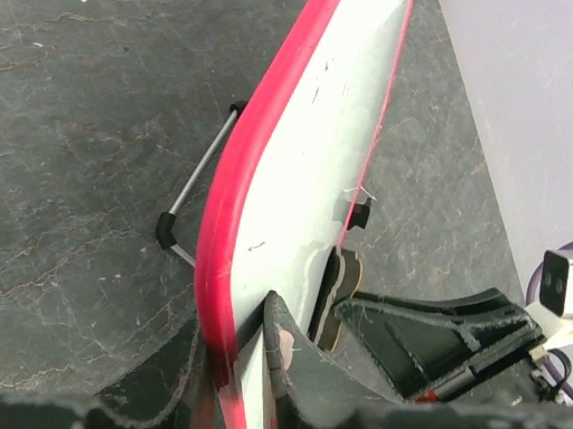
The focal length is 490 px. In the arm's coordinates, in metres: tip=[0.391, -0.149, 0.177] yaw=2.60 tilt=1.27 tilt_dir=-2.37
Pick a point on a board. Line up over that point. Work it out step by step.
Board: at (283, 127)
Going straight down, the gripper lands at: (56, 347)
Error right in the image: about -0.025 m (as if seen from straight overhead; perspective puts the point's pixel right of the landing spot)
Error up in the image: about 0.029 m
Image right, in the arm's axes = (cos(yaw), sin(yaw)) = (cos(2.60), sin(2.60)) = (-0.857, 0.516)
Image up, in the arm's axes = (-sin(yaw), cos(yaw)) = (-0.516, -0.857)
Move = error right * image right + error up * image up = -0.025 * (-0.857, 0.516) + 0.029 * (-0.516, -0.857) = (0.006, -0.038) m
New position = tip + move = (0.391, -0.149) + (0.006, -0.038) = (0.397, -0.187) m
Length of the move = sqrt(0.006^2 + (-0.038)^2) = 0.038 m
Lined up before the move (within 0.02 m)? 0.038 >= 0.02, so no
